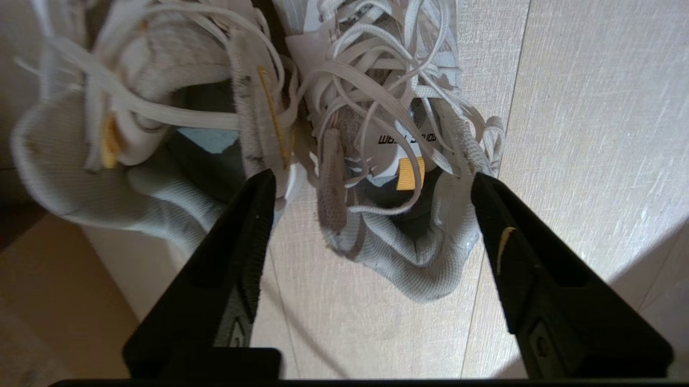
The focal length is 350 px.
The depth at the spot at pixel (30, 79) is twenty-two centimetres.
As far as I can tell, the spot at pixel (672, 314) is forty-one centimetres from the camera.
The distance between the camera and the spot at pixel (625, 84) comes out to twenty-six centimetres.
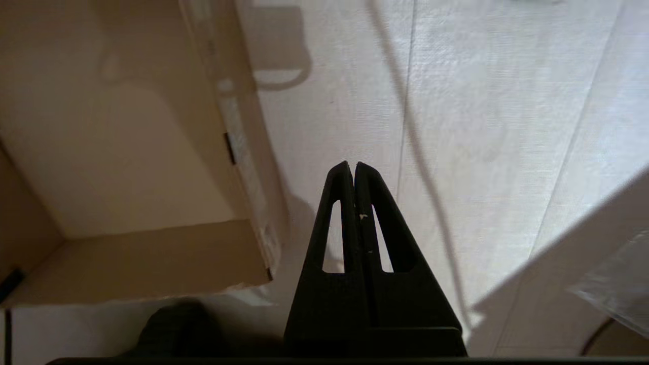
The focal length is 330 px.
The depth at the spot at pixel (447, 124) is thirty-seven centimetres.
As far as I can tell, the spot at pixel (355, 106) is thirty-six centimetres from the camera.
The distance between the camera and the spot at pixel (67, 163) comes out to thirty-nine centimetres.
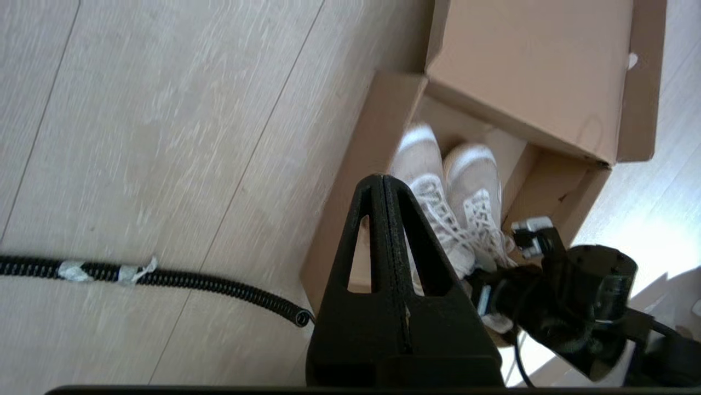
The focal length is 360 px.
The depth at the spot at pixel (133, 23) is thirty-six centimetres.
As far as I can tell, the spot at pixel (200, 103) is forty centimetres from the camera.
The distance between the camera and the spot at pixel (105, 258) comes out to forty-one centimetres.
